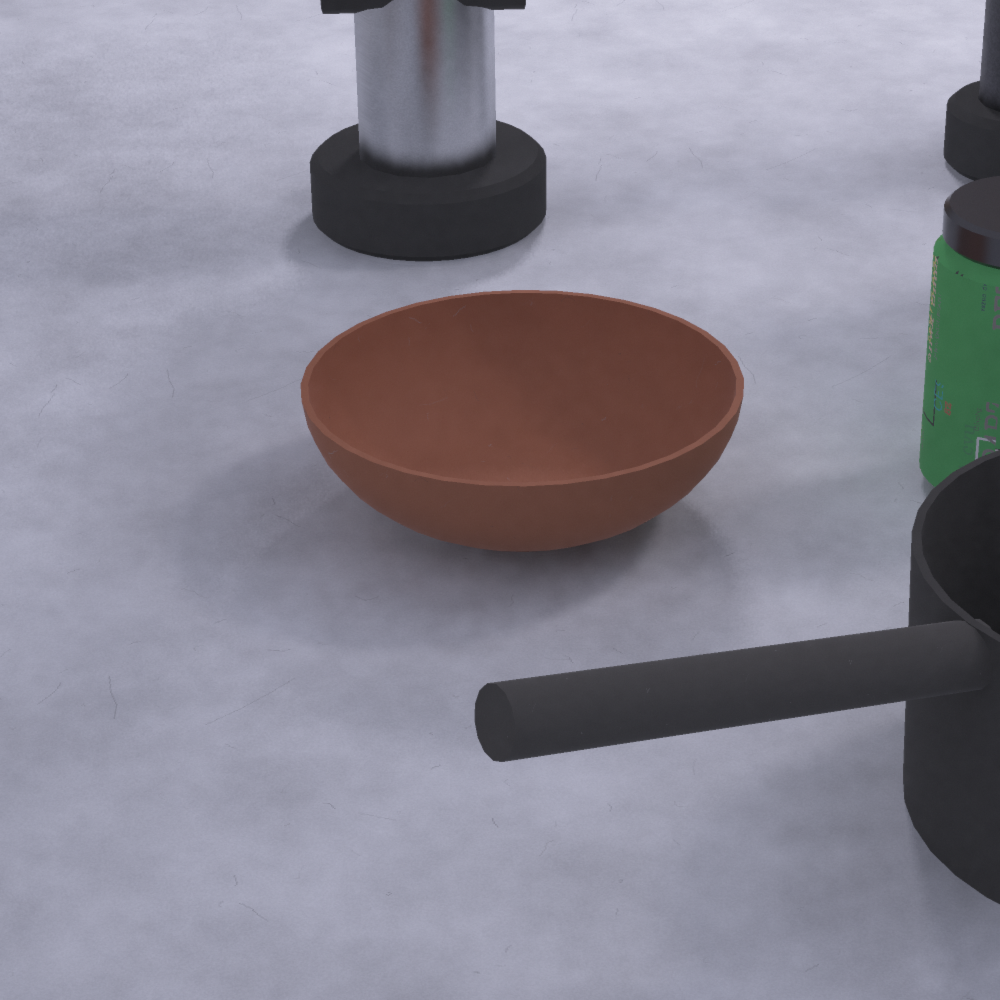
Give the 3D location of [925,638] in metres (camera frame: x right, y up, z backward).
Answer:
(0.127, -0.041, -0.807)

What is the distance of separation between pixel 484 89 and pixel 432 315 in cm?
20.6

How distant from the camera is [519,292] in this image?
1138mm

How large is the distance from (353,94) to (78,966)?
2.528ft

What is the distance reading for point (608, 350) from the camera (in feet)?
3.72

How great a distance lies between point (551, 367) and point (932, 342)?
167mm

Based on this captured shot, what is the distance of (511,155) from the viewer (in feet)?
4.35

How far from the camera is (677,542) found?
1058mm

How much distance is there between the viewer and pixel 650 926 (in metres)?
0.85

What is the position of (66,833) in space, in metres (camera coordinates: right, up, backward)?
(-0.143, -0.110, -0.894)

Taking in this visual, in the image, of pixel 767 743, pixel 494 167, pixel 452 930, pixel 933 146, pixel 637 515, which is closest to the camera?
pixel 452 930

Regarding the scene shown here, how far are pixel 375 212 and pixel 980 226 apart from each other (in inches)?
14.24

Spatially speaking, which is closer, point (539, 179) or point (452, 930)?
point (452, 930)

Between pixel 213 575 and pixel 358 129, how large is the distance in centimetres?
38.8

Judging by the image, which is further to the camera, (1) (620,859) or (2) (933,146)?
(2) (933,146)

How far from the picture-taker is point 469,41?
4.198 feet

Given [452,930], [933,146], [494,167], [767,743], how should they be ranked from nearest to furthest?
[452,930] → [767,743] → [494,167] → [933,146]

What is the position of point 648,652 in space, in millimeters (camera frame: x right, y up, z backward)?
(54, -56, -987)

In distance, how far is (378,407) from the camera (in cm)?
111.4

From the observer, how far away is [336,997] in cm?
81.7

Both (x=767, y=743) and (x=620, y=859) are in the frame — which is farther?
(x=767, y=743)

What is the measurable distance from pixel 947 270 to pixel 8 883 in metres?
0.43

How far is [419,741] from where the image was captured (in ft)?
3.08
